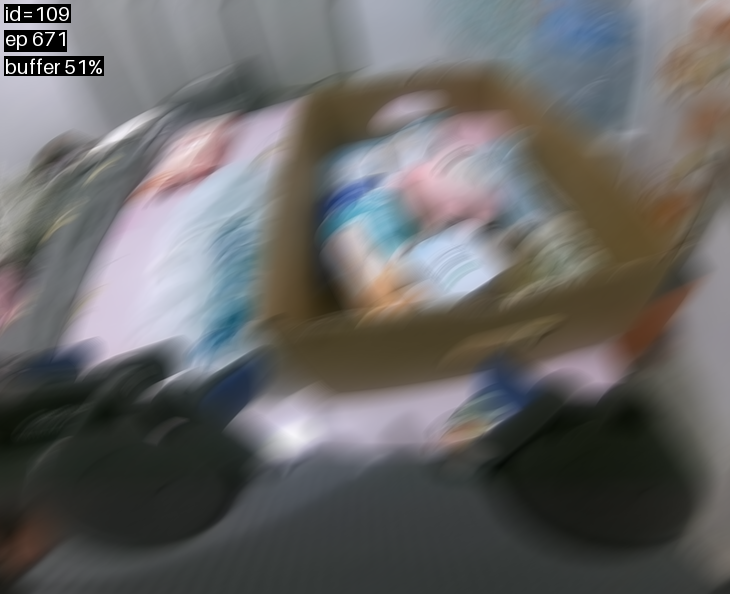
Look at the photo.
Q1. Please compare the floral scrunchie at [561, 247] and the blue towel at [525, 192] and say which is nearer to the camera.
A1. The floral scrunchie.

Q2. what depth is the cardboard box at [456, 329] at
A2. 17.8 centimetres.

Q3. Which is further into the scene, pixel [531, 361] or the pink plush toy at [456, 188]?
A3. The pink plush toy at [456, 188].

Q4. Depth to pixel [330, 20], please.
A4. 178.9 centimetres.

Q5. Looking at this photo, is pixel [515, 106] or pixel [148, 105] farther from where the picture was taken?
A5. Pixel [148, 105].

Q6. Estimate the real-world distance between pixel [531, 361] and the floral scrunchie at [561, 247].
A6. 9.3 centimetres.

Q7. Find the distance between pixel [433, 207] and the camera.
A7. 31.8 centimetres.

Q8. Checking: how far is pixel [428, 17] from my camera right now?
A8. 158.2 centimetres.

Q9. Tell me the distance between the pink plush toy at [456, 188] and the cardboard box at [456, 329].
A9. 17.2 centimetres.

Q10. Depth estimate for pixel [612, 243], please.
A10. 22.7 centimetres.

